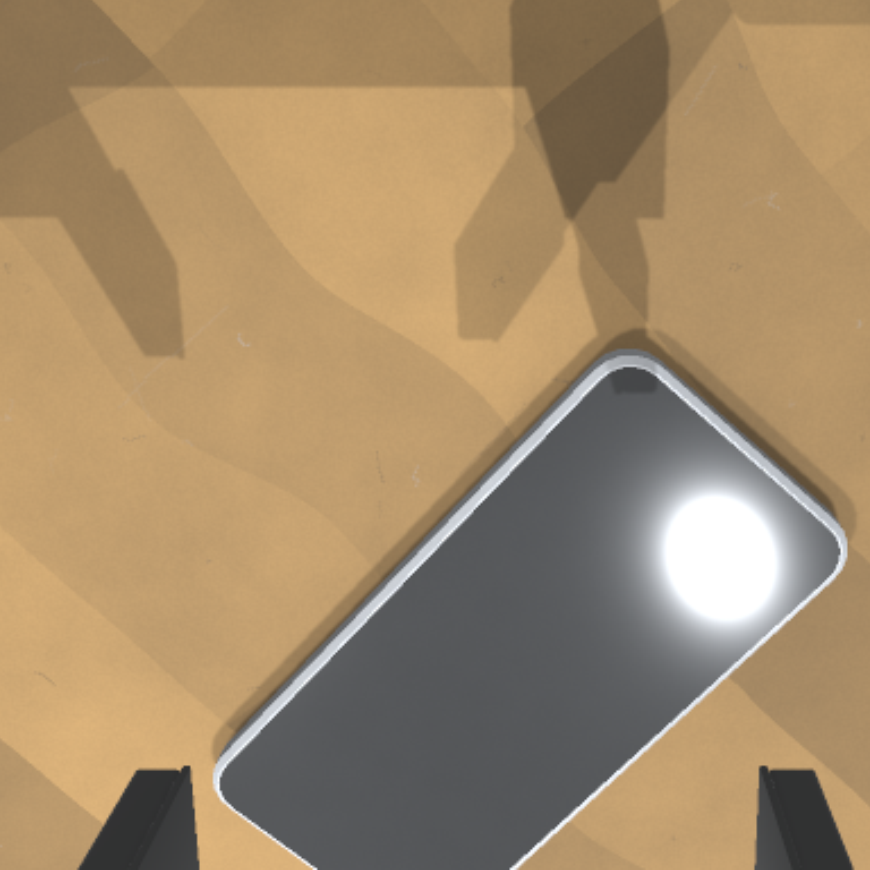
Input: how much further forward from the jaw tips to the phone
Report lengths in inches.
Output: 3.2 inches
Input: What is the distance that the fingertips are from the surface at column 198, row 662 in inches?
Output: 4.7 inches
